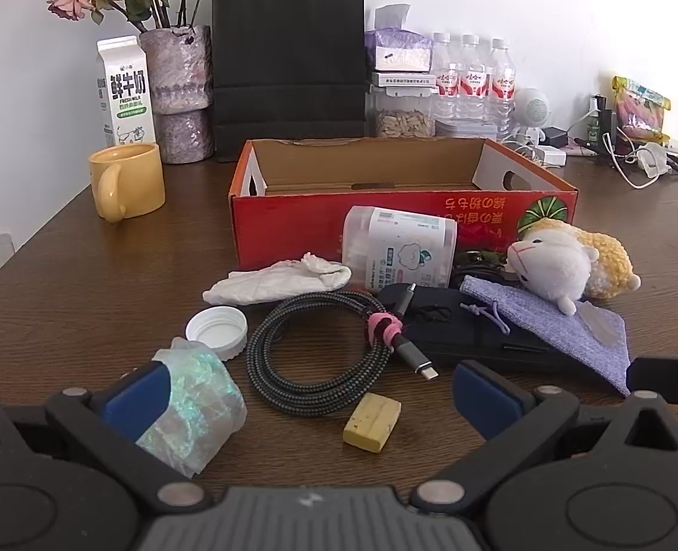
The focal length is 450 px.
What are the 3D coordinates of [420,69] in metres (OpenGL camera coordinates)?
(0.137, 0.335, -0.666)

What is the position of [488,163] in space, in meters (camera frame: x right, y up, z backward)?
(0.204, 0.149, -0.564)

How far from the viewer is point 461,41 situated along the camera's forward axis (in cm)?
74.7

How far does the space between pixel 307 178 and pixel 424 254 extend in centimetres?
29.6

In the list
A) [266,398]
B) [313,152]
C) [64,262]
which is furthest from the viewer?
[313,152]

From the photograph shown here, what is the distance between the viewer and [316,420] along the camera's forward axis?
242mm

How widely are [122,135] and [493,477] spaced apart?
70.9 cm

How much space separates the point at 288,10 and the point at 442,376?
620 mm

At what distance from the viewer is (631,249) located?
44.0 centimetres

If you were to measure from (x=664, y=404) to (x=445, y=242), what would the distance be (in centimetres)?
23.8

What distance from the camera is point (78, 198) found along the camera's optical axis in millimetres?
573

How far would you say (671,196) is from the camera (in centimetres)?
63.1

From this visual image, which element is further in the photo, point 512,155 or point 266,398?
point 512,155

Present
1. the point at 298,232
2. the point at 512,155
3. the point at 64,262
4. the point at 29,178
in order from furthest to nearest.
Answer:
the point at 29,178
the point at 512,155
the point at 64,262
the point at 298,232

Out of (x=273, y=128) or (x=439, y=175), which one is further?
(x=273, y=128)

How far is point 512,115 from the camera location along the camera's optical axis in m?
0.813

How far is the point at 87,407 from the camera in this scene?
8.9 cm

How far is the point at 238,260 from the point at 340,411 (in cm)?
18.1

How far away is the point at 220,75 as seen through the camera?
658 mm

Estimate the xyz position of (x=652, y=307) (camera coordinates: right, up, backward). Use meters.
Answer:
(0.288, -0.033, -0.333)

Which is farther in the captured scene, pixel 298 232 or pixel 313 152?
pixel 313 152

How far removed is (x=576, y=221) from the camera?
0.506 m

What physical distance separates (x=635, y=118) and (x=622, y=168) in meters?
0.205
